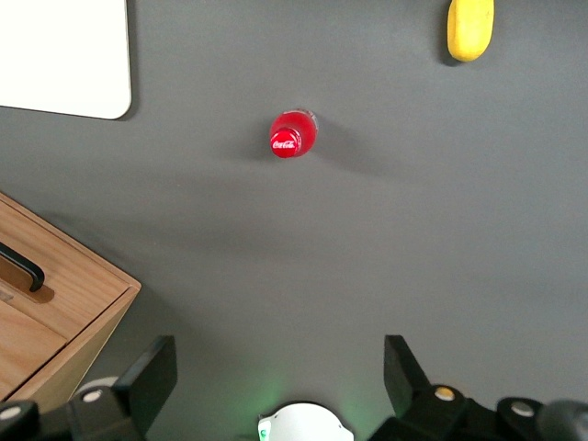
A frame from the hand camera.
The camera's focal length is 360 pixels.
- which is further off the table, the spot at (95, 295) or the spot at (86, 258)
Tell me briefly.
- It's the spot at (95, 295).
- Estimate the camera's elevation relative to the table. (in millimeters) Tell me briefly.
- The camera is at 516 mm.
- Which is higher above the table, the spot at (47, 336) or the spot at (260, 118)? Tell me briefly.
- It's the spot at (47, 336).
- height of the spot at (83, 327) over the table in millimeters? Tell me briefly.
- Its height is 131 mm.
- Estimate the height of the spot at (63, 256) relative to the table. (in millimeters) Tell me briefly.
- Its height is 44 mm.
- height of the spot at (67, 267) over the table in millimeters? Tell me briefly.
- It's 59 mm up.
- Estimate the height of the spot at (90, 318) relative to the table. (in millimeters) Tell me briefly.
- It's 113 mm up.
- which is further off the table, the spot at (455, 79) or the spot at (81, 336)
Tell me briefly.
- It's the spot at (81, 336).
